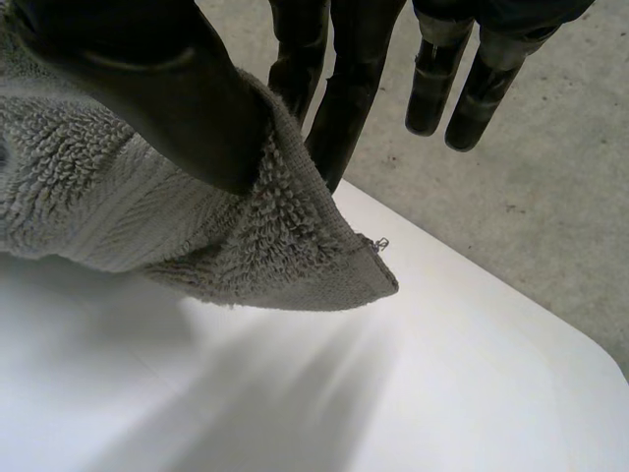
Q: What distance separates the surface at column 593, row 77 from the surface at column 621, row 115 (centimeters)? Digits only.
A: 6.5
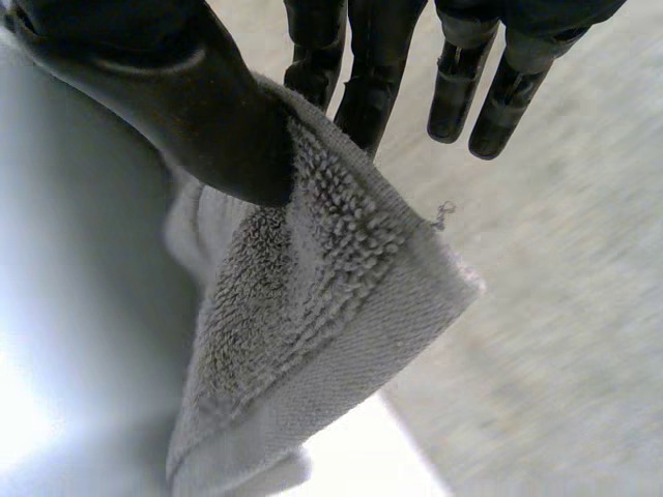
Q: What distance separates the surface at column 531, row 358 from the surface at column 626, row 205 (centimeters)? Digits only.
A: 22.8
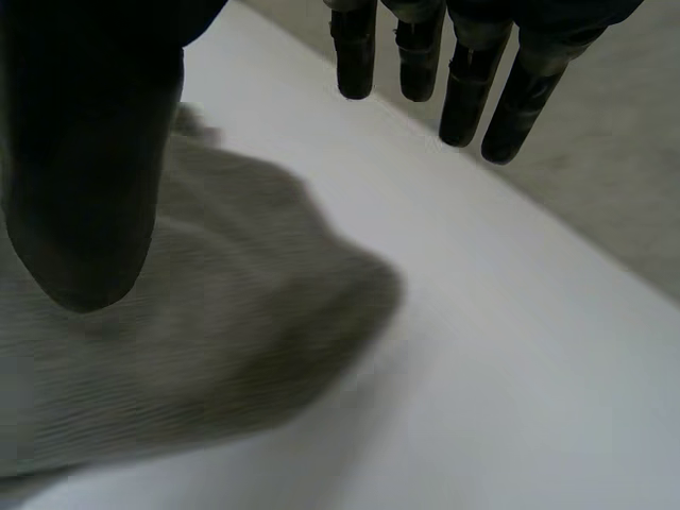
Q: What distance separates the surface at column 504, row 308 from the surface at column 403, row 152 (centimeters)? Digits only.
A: 30.5
